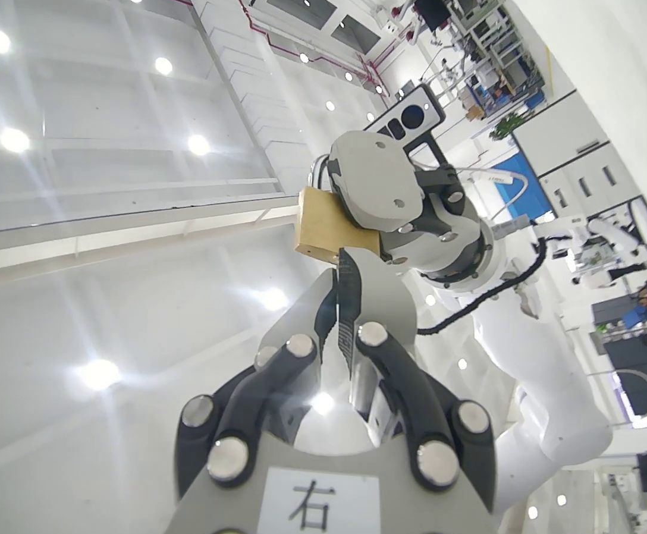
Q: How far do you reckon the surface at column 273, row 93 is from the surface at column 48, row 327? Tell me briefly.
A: It comes to 4.18m.
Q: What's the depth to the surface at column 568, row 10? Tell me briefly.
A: It's about 0.30m away.
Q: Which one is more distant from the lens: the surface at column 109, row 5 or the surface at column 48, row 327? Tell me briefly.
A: Farther: the surface at column 109, row 5
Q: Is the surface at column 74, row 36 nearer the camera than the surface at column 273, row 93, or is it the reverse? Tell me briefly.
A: The surface at column 74, row 36 is closer to the camera.
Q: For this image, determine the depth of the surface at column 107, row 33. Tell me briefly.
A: 3.21m, roughly.
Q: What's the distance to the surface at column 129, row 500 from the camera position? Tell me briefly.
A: It's about 1.94m away.
